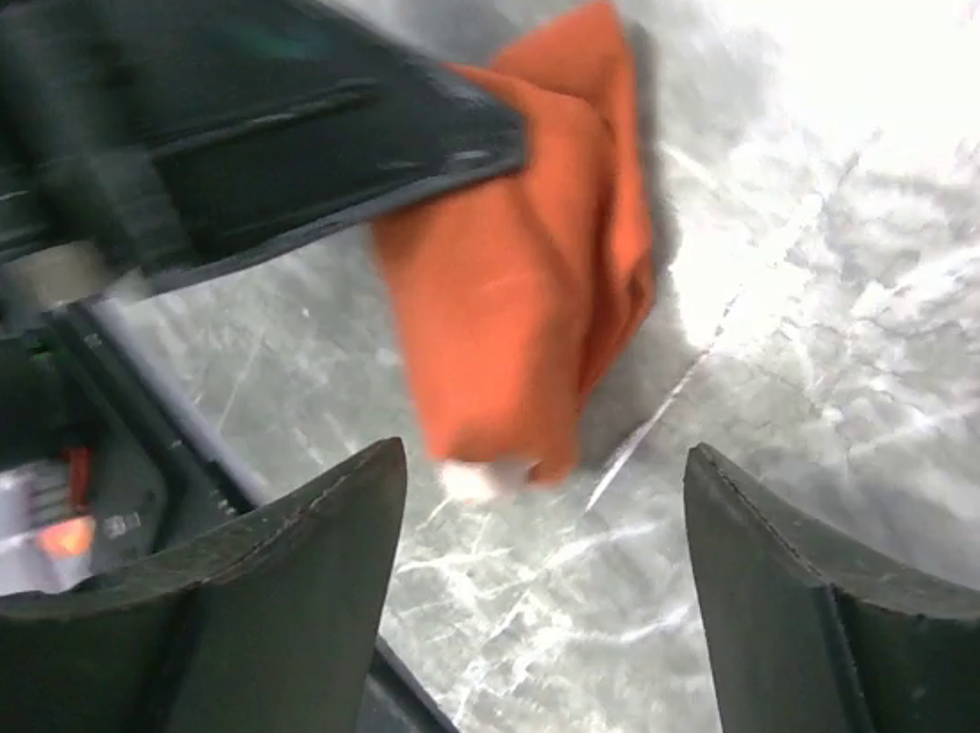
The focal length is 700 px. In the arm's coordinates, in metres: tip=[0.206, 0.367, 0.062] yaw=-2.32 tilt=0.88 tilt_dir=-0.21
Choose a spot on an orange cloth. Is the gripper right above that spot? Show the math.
Orange cloth: at (518, 277)
Spot straight below the gripper: (639, 419)
Error right in the image ≈ -0.011 m
Error up in the image ≈ 0.039 m
Image right, in the arm's axes = (cos(yaw), sin(yaw)) = (cos(-2.32), sin(-2.32)) = (-0.681, -0.732)
Image up, in the arm's axes = (-sin(yaw), cos(yaw)) = (0.732, -0.681)
Move = error right · image right + error up · image up = -0.011 · (-0.681, -0.732) + 0.039 · (0.732, -0.681) = (0.036, -0.019) m
Goal = tip + move = (0.206, 0.367) + (0.036, -0.019) = (0.242, 0.348) m
Distance to move = √(0.036² + (-0.019)²) = 0.041 m
Lined up (within 0.02 m)? 0.041 ≥ 0.02, so no
